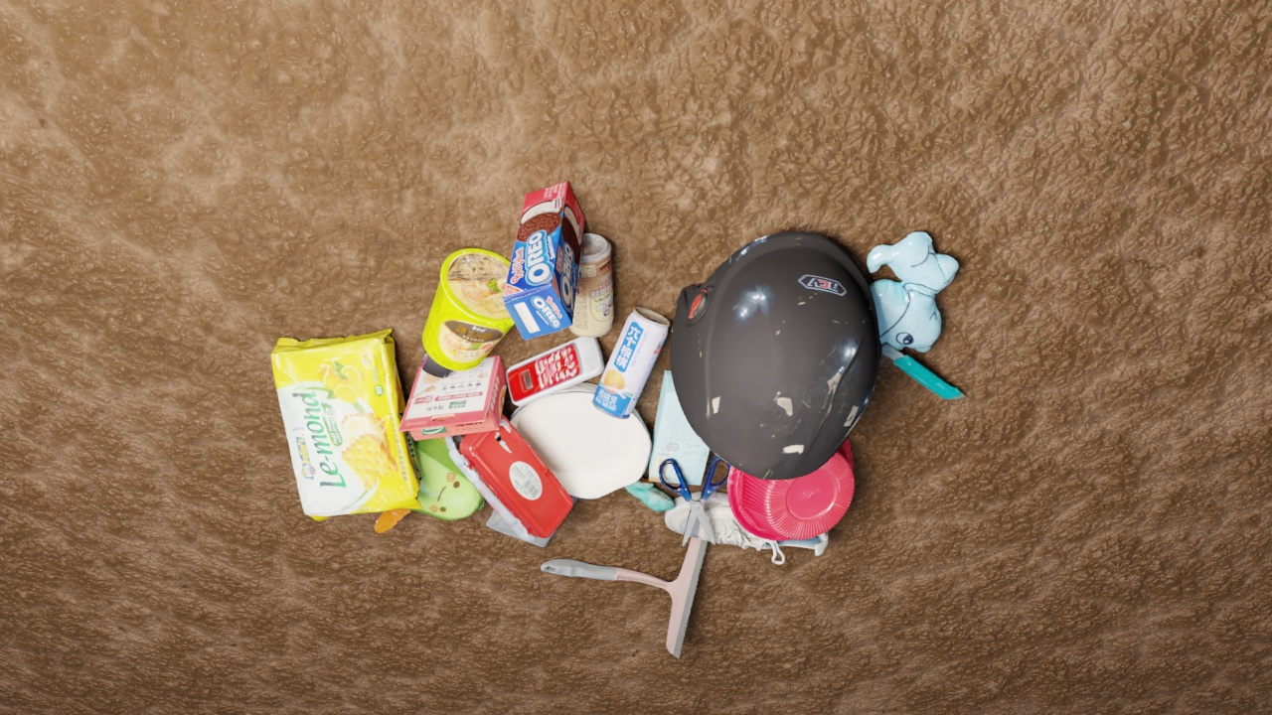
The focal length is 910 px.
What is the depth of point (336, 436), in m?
1.135
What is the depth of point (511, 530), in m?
1.342
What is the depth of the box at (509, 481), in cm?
123.4
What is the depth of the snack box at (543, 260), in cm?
96.6
